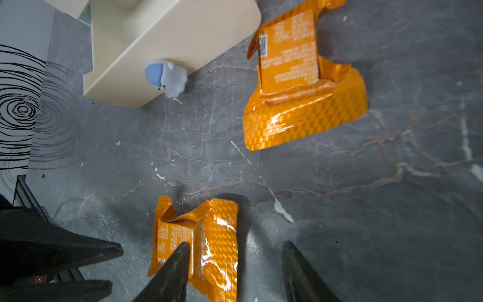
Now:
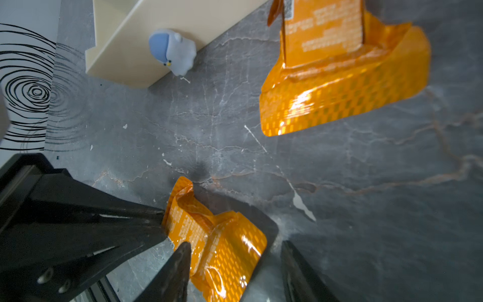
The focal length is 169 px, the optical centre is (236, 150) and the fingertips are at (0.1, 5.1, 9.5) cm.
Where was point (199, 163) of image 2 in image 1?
[191, 176]
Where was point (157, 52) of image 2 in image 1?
[153, 78]
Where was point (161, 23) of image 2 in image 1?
[157, 53]
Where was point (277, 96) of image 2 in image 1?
[257, 117]
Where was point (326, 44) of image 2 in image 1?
[292, 77]
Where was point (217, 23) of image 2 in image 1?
[206, 54]
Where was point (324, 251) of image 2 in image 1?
[301, 248]
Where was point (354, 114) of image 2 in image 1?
[317, 131]
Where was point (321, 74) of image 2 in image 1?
[290, 99]
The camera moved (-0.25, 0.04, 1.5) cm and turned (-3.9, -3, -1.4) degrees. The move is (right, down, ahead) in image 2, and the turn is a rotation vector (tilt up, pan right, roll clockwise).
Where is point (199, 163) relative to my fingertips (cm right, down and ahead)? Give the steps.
In image 1: (191, 176)
Lens distortion: small
Without the rotation = (191, 176) rotated by (3.9, 3, 1.4) degrees = (200, 163)
Shift in x = 200 - 199 = 1 px, too small to triangulate
Estimated depth ≈ 13.8 cm
Right of the camera = (x - centre x) * depth / focal length = (199 - 236) * 13.8 / 169 = -3.0 cm
Down from the camera = (y - centre y) * depth / focal length = (163 - 150) * 13.8 / 169 = 1.1 cm
From the fingertips = (right, down, depth) - fingertips = (-3.0, 1.1, 13.8) - (0.1, 5.1, 9.5) = (-3.1, -4.0, 4.3) cm
Would closing now pinch that exact spot? no
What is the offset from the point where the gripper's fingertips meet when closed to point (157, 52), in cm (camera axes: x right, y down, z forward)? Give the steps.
In image 1: (153, 78)
Lens distortion: small
Without the rotation = (153, 78) rotated by (3.9, 3, 1.4) degrees = (163, 64)
Shift in y = 64 - 52 = 12 px
Pixels from centre = 64 - 150 = -86 px
Depth = (focal length * move down - pixels from centre * move ahead) / shift = (169 * 0.04 - (-86) * 1.5) / 12 = (6.76 - (-129)) / 12 = 135.76 / 12 = 11.3 cm
Right of the camera ≈ -5.3 cm
Down from the camera ≈ -6.1 cm
From the fingertips = (right, down, depth) - fingertips = (-5.3, -6.1, 11.3) - (0.1, 5.1, 9.5) = (-5.4, -11.2, 1.8) cm
Would closing now pinch that exact spot? no
